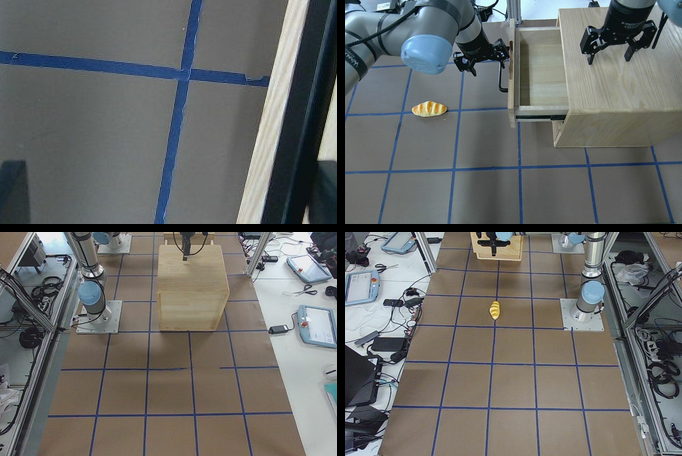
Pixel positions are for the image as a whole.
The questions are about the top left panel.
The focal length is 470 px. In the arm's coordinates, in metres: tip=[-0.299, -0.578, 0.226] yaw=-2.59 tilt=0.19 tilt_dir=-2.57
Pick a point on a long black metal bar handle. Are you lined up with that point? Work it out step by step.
Long black metal bar handle: pixel (317, 122)
Spot straight below the gripper: (102, 53)
Offset right in the picture ~ 0.035 m
Offset up in the picture ~ 0.025 m (measured in the arm's xy plane; from this camera angle, the point appears below the landing spot)
Picture right, in the arm's axes = (cos(yaw), sin(yaw)) = (cos(-2.59), sin(-2.59)) = (-0.852, -0.524)
Picture up, in the arm's axes = (-sin(yaw), cos(yaw)) = (0.524, -0.852)
Move = offset right * picture right + offset up * picture up = 0.035 * (-0.852, -0.524) + 0.025 * (0.524, -0.852) = (-0.017, -0.040) m
Target = tip + move = (-0.299, -0.578) + (-0.017, -0.040) = (-0.316, -0.618) m
Length of the move = sqrt((-0.017)**2 + (-0.040)**2) = 0.043 m
Lined up (within 0.02 m)? 0.043 >= 0.02, so no
